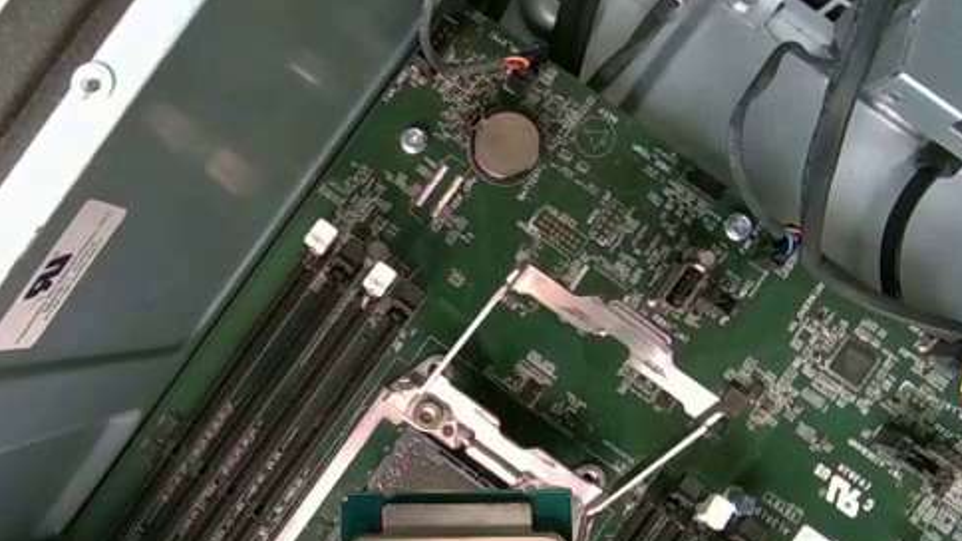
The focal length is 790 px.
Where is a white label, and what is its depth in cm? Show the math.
Position in the image: (96, 221)
Endpoints: (4, 351), (107, 204)
Apparent span = √((107 − 4)² + (351 − 204)²) = 179 px
Real span ≈ 3.0 cm
Depth = focal length × real span / apparent span = 790 × 3.0 / 179 = 13.2 cm
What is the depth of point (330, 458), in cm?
23.7
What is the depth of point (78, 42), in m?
0.091
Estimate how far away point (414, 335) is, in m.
0.238
